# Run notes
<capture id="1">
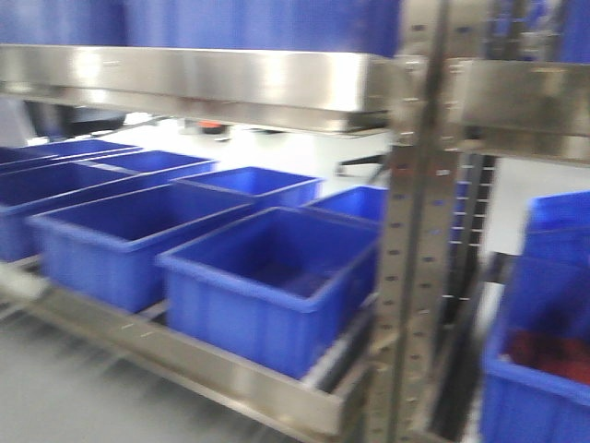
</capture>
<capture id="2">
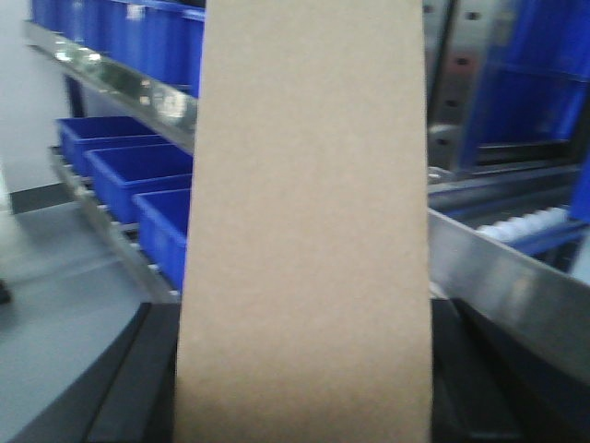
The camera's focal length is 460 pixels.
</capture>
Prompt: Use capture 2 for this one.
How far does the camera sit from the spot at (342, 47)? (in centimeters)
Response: 9.6 centimetres.

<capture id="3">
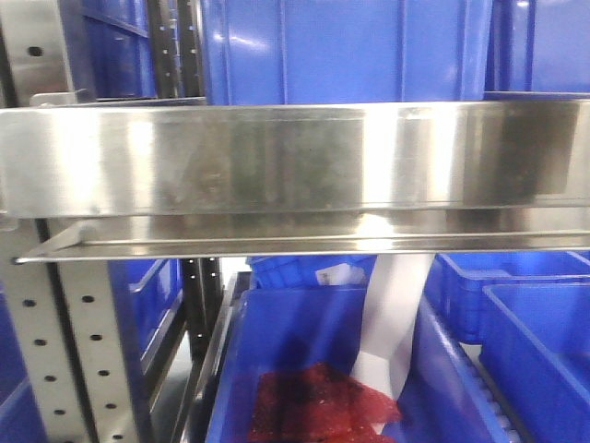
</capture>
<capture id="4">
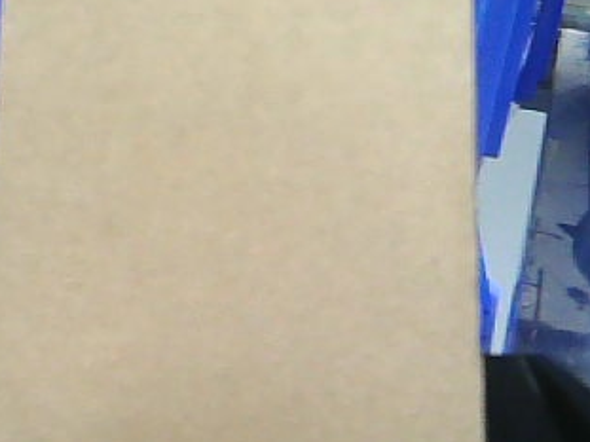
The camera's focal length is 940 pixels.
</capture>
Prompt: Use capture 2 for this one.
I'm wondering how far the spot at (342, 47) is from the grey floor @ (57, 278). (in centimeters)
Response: 187.4 centimetres.

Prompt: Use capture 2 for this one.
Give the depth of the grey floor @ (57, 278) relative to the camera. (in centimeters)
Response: 171.8 centimetres.

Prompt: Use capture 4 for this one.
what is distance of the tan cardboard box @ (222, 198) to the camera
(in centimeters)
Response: 8.8 centimetres.

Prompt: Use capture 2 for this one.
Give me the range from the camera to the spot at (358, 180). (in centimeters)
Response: 9.2 centimetres.

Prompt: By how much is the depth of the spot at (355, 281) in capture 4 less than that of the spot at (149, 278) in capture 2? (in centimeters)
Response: 108.7 centimetres.

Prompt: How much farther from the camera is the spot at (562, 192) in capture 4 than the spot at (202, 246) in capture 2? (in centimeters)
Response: 47.6 centimetres.

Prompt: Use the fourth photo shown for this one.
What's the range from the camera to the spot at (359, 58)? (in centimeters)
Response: 8.9 centimetres.

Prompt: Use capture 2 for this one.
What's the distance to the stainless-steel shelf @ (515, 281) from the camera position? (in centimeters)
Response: 42.1 centimetres.

